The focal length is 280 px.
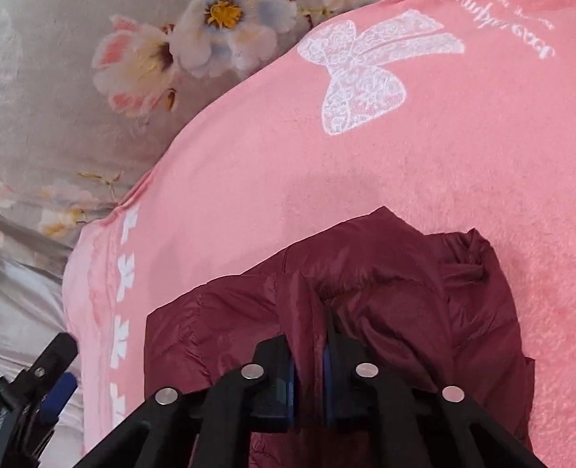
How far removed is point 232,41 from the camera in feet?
1.31

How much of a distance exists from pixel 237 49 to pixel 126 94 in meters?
0.22

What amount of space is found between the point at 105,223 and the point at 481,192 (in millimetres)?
845

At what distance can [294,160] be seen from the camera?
0.32 meters

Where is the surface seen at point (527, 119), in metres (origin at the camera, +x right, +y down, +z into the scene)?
(0.201, -0.103, 0.156)

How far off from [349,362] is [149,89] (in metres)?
0.53

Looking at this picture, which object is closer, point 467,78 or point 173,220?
point 467,78

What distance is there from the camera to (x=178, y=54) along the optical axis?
382 millimetres

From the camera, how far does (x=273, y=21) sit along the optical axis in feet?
1.25

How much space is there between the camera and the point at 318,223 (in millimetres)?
261

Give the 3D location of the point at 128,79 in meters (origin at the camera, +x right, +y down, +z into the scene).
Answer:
(-0.287, -0.276, 0.377)

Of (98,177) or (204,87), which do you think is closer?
(204,87)

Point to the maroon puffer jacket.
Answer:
(352, 271)

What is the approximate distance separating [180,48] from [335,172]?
0.36 meters

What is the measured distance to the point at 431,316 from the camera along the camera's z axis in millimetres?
117

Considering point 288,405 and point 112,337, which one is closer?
point 288,405

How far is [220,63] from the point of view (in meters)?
0.43

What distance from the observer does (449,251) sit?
14.6 centimetres
